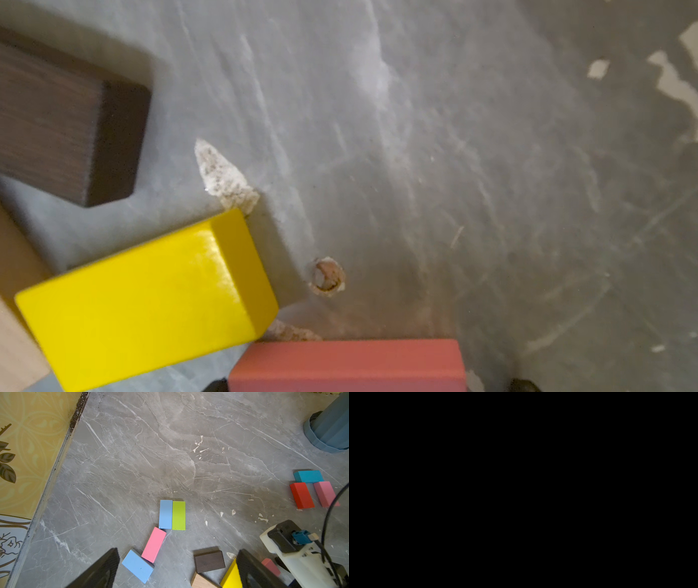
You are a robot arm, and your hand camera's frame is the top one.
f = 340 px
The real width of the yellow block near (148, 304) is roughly 3 cm.
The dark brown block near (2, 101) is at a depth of 8 cm.
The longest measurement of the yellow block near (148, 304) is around 6 cm.
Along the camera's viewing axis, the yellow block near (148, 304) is 8 cm out.
